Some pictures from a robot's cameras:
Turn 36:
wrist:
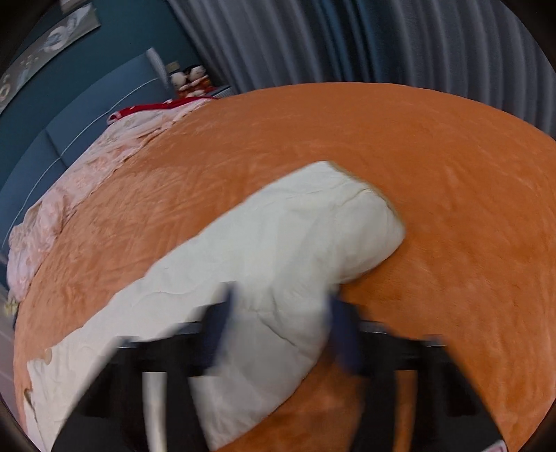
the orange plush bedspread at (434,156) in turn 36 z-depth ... 18.1 cm
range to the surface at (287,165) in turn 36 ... 24.2 cm
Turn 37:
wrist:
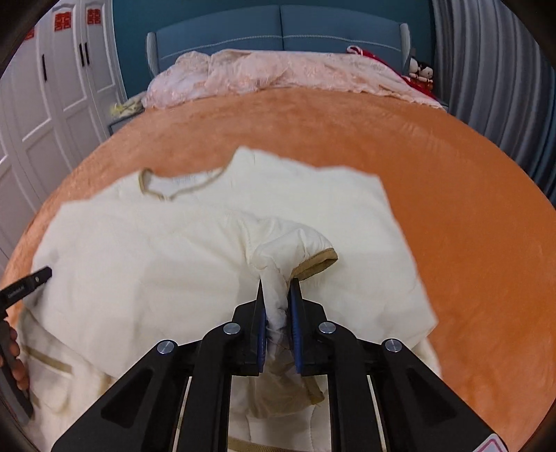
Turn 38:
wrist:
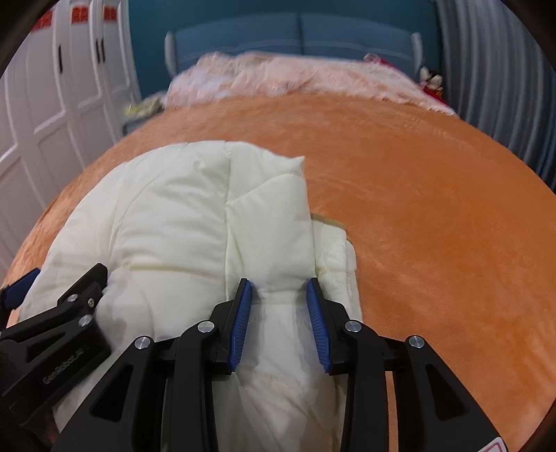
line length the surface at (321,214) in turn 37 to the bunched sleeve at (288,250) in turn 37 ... 9.0 cm
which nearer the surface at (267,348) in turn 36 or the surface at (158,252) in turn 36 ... The surface at (267,348) in turn 36
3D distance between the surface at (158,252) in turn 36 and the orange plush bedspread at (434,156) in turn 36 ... 32.7 cm
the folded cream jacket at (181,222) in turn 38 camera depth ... 11.4 cm
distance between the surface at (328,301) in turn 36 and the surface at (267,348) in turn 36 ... 4.0 cm
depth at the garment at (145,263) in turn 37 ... 18.1 cm
